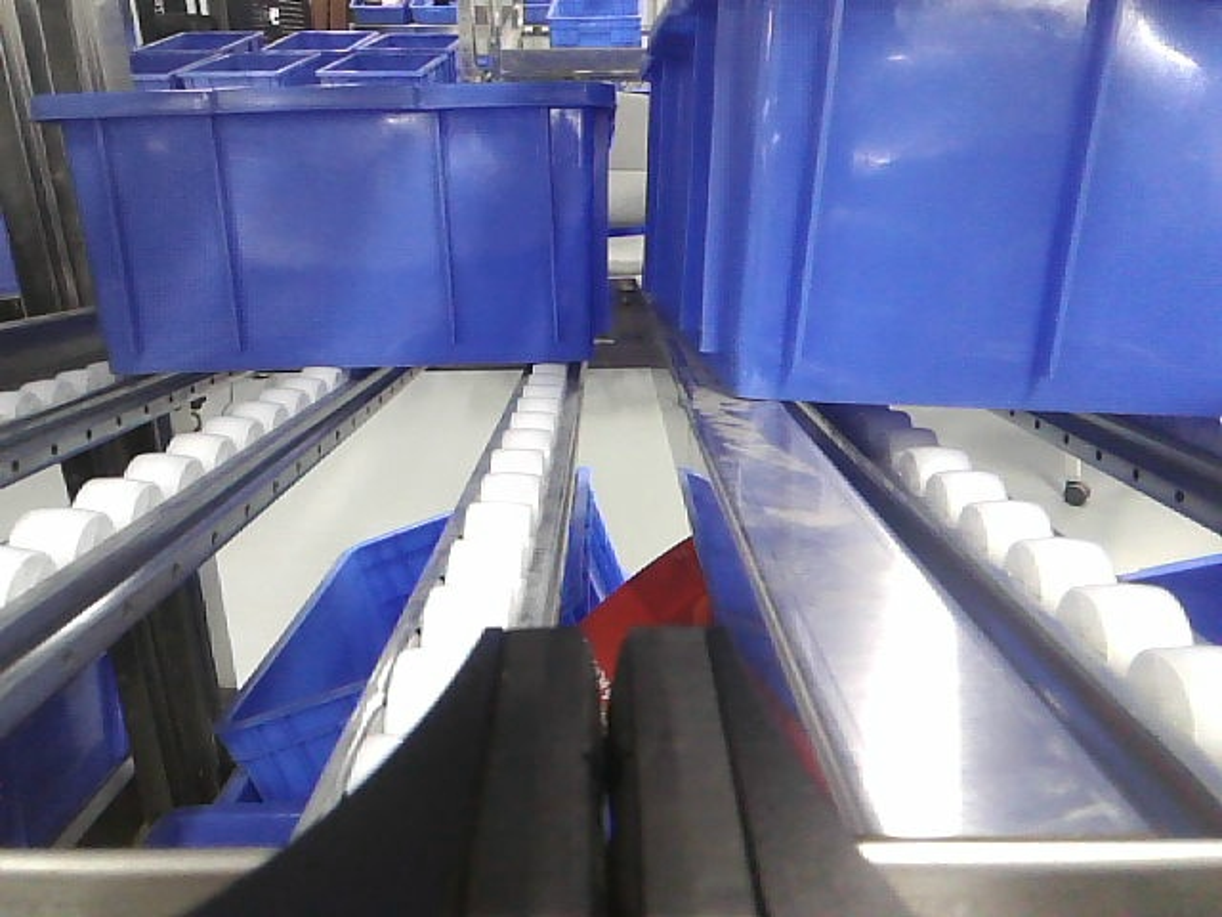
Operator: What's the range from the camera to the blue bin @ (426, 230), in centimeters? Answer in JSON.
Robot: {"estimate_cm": 58.6}
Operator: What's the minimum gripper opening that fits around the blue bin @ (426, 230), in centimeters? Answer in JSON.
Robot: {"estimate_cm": 16.9}
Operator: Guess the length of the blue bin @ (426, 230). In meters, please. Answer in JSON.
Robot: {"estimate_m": 0.322}
